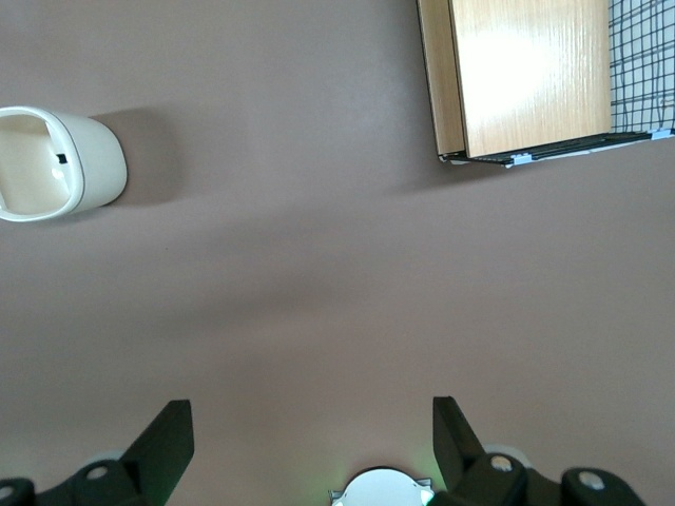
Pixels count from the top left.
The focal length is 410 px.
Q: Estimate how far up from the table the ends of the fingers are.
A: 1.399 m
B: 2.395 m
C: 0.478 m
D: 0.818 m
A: C: 0.478 m
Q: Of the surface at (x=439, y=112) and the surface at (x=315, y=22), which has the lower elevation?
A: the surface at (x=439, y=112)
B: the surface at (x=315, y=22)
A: B: the surface at (x=315, y=22)
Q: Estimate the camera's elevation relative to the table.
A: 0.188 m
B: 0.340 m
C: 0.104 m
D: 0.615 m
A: D: 0.615 m
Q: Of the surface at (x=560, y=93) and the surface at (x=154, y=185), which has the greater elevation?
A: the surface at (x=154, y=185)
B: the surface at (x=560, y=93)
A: B: the surface at (x=560, y=93)
